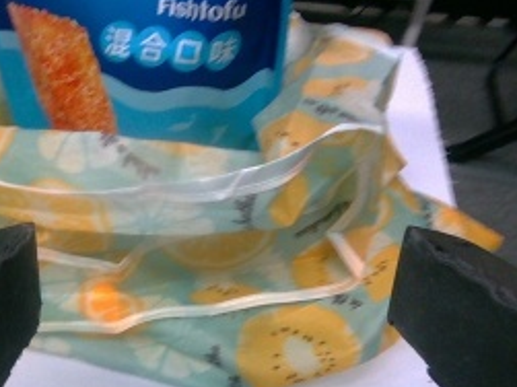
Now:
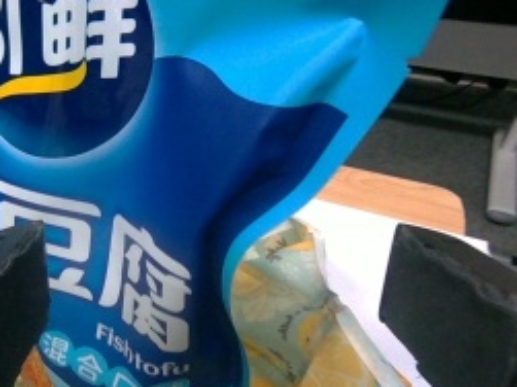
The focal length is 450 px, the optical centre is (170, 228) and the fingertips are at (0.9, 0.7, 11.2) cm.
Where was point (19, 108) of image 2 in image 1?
out of view
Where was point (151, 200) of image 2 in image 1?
out of view
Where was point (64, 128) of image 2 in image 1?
out of view
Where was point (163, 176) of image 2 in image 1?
out of view
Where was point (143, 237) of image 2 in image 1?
out of view
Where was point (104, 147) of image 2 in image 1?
out of view
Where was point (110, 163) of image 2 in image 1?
out of view
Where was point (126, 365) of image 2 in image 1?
[190, 26]
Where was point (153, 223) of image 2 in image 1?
out of view
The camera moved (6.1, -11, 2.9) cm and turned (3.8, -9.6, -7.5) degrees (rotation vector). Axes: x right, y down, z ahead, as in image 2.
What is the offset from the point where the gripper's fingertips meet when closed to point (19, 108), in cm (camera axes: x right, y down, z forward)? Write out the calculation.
In image 1: out of view, so can't triangulate
Estimated depth: about 13.0 cm
Right of the camera = (x - centre x) * depth / focal length = (19 - 170) * 13.0 / 450 = -4.4 cm
Down from the camera = (y - centre y) * depth / focal length = (108 - 228) * 13.0 / 450 = -3.5 cm
From the fingertips = (right, down, depth) - fingertips = (-4.4, -3.5, 13.0) - (0.9, 0.7, 11.2) = (-5.3, -4.2, 1.8) cm
Between the fingers? no
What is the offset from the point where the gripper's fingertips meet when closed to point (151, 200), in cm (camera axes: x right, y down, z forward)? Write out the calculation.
In image 1: out of view, so can't triangulate
Estimated depth: about 11.7 cm
Right of the camera = (x - centre x) * depth / focal length = (151 - 170) * 11.7 / 450 = -0.5 cm
Down from the camera = (y - centre y) * depth / focal length = (200 - 228) * 11.7 / 450 = -0.7 cm
From the fingertips = (right, down, depth) - fingertips = (-0.5, -0.7, 11.7) - (0.9, 0.7, 11.2) = (-1.4, -1.4, 0.5) cm
Between the fingers? maybe
